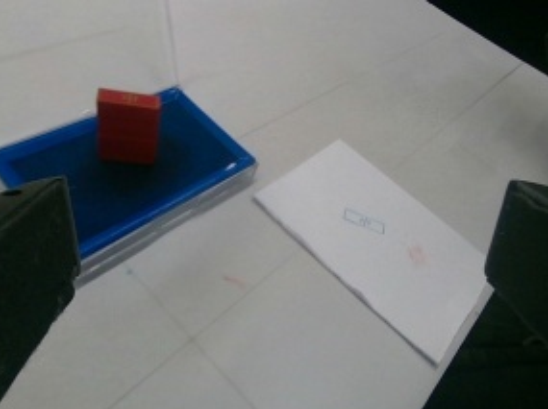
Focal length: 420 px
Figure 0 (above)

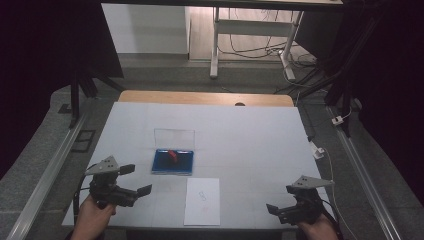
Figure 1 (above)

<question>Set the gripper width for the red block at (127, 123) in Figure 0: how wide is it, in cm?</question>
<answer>Approx. 3.2 cm</answer>
